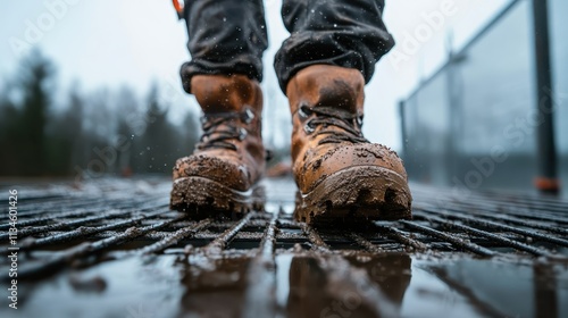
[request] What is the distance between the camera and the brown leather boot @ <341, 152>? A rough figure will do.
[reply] 20 inches.
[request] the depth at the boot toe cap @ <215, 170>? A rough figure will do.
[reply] 23 inches.
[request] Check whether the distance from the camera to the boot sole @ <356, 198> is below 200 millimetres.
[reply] No.
